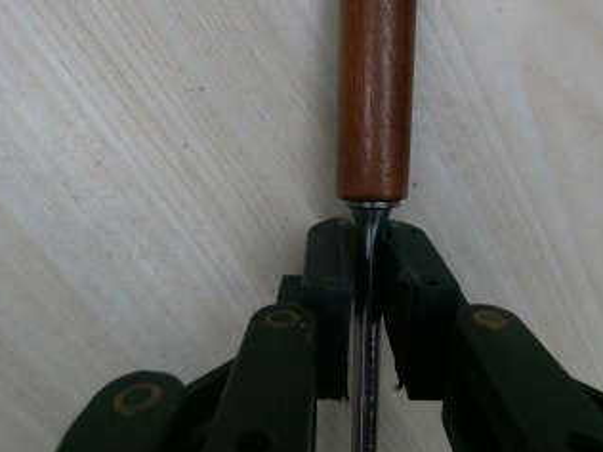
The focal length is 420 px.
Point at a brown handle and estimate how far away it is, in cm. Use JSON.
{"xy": [378, 21], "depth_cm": 7.5}
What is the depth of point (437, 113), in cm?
11.5
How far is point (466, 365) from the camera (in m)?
0.066
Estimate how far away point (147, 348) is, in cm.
11.2
